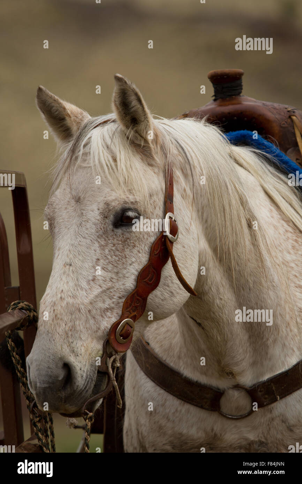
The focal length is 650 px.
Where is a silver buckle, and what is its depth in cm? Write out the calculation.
Position in the image: (167, 227)
Opposite edges: (168, 212), (172, 241)
Span in pixels = sqrt((172 - 168)^2 + (241 - 212)^2) = 29 px
Real span: about 5.6 cm
Distance = focal length * real span / span in pixels = 650 * 5.6 / 29 = 125.5 cm
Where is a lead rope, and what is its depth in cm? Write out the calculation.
Position in the image: (24, 382)
Opposite edges: (14, 302), (44, 451)
Span in pixels = sqrt((44 - 14)^2 + (451 - 302)^2) = 152 px
Real span: about 30.3 cm
Distance = focal length * real span / span in pixels = 650 * 30.3 / 152 = 129.6 cm
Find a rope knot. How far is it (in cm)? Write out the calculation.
Position in the image: (29, 313)
Opposite edges: (15, 301), (36, 328)
Span in pixels = sqrt((36 - 15)^2 + (328 - 301)^2) = 34 px
Real span: about 7.2 cm
Distance = focal length * real span / span in pixels = 650 * 7.2 / 34 = 137.6 cm
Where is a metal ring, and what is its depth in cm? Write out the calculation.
Position in the image: (242, 414)
Opposite edges: (229, 418), (246, 387)
Span in pixels = sqrt((246 - 229)^2 + (418 - 387)^2) = 35 px
Real span: about 7.7 cm
Distance = focal length * real span / span in pixels = 650 * 7.7 / 35 = 143.0 cm
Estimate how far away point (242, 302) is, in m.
1.374
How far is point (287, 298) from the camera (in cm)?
141.7
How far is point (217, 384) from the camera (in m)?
1.420
